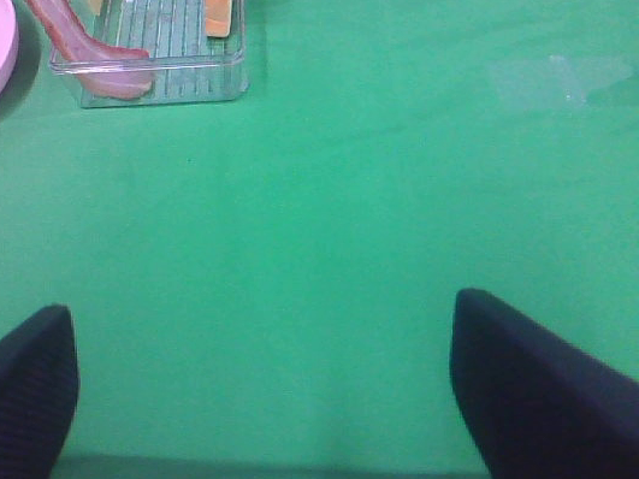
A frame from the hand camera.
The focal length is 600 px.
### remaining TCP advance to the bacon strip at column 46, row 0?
about 307 millimetres

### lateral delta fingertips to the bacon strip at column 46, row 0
127 millimetres left

